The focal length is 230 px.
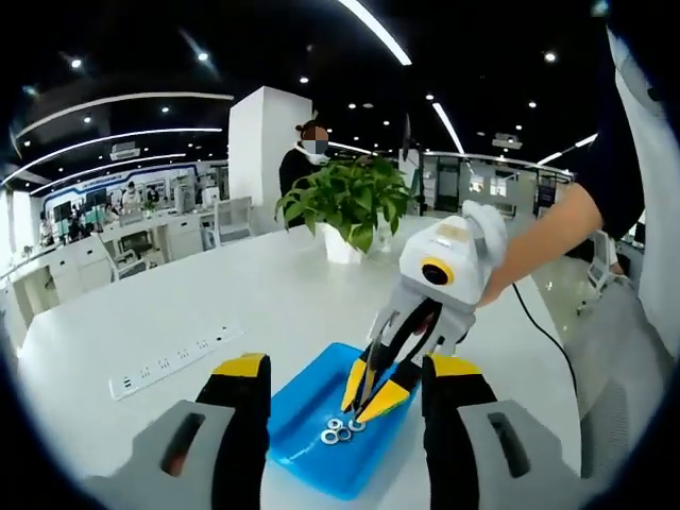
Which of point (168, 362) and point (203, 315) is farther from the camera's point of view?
point (203, 315)

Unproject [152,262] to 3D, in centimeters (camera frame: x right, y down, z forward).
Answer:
(-252.5, 9.6, 214.7)

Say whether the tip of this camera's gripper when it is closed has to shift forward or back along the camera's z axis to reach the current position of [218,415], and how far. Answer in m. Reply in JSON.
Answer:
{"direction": "back", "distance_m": 0.064}

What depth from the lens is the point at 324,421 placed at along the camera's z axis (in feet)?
0.665

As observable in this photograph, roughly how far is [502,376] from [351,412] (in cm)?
22.7

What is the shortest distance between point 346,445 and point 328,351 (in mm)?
121

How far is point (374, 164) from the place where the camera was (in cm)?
62.3

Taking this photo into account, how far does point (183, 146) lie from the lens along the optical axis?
162.49 inches

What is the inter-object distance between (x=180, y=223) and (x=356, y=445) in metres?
2.551

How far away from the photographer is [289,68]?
232.1 centimetres

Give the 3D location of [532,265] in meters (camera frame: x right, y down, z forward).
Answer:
(0.214, 0.011, 0.188)

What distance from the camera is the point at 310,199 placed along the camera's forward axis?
1.931ft

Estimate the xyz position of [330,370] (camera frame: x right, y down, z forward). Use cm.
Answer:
(-1.7, 14.9, 26.4)

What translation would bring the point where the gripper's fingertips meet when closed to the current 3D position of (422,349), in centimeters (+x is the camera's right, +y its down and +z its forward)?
(6.1, 1.9, 5.2)

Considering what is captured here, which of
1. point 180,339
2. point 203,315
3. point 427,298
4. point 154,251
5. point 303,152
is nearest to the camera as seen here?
point 427,298

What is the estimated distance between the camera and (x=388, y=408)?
14.3 cm

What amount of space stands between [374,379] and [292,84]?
156.91 inches

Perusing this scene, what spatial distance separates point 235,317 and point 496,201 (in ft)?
19.104

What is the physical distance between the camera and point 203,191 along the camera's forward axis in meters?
2.885

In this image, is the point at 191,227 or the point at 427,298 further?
the point at 191,227

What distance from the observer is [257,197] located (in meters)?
2.936

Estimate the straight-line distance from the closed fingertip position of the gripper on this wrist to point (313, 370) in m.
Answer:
0.147

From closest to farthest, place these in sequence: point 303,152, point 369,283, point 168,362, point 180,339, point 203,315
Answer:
point 168,362
point 180,339
point 203,315
point 369,283
point 303,152

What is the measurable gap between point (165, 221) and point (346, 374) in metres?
2.577

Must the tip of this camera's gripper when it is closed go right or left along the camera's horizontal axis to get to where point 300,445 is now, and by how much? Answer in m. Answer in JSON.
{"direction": "left", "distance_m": 0.050}

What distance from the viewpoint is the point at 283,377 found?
10.54 inches

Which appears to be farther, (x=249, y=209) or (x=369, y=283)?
(x=249, y=209)
